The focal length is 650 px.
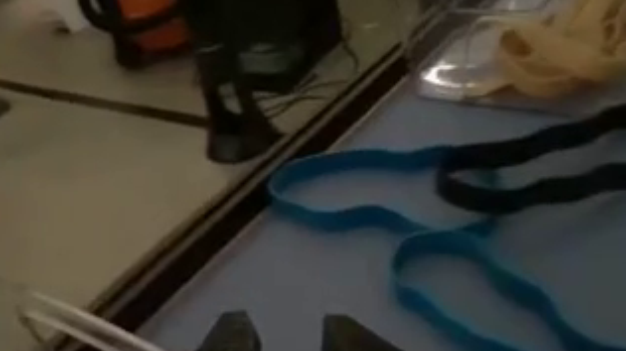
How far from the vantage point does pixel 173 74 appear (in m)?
2.848

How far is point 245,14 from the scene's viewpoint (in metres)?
2.435

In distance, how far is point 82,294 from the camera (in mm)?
1702

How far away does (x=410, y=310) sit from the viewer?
31.5 centimetres

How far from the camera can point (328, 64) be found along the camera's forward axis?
2611 mm

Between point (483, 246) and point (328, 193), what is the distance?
111 mm

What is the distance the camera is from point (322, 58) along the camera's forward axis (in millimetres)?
2652

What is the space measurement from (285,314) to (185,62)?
2.745 m

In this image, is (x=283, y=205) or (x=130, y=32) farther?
(x=130, y=32)

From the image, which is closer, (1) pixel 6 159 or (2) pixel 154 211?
(2) pixel 154 211

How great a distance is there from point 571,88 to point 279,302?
0.240 m

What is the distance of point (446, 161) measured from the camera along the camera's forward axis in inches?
14.89

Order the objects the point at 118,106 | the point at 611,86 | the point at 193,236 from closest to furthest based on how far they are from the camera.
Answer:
the point at 193,236 < the point at 611,86 < the point at 118,106

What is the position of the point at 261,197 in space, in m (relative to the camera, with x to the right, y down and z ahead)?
(-0.034, 0.014, 0.408)

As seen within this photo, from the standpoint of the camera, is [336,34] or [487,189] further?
[336,34]

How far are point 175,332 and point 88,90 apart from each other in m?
2.809

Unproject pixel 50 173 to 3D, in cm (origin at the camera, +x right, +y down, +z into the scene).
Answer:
(-98.5, -1.0, 232.8)

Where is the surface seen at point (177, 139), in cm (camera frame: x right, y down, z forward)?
(-49.9, -13.0, 234.3)

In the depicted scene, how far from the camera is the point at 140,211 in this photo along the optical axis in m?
1.994

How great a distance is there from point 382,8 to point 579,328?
2.751m

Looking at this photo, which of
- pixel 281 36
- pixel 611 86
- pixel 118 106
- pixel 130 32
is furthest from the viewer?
pixel 130 32

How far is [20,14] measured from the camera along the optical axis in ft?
13.849

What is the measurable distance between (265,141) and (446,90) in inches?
67.19
